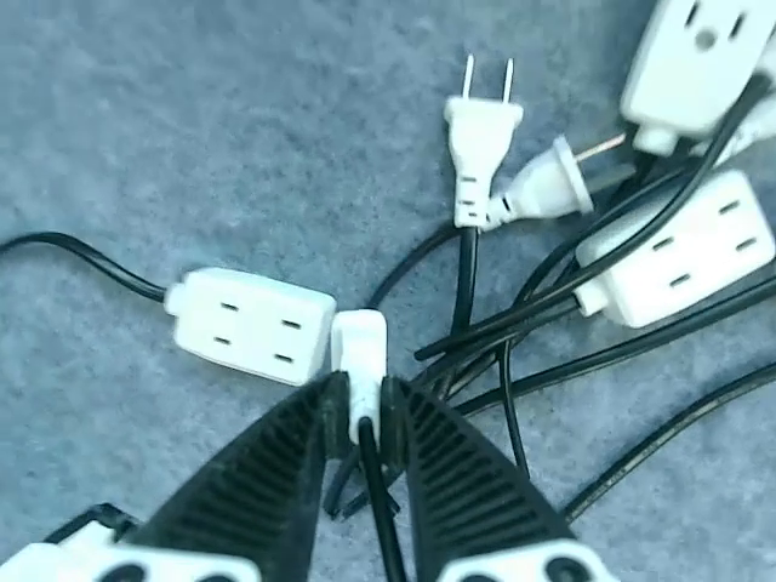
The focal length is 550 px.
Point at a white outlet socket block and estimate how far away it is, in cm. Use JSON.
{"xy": [256, 320], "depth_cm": 19.4}
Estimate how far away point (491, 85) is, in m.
0.190
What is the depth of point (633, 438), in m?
0.198
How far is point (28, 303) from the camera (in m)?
0.229
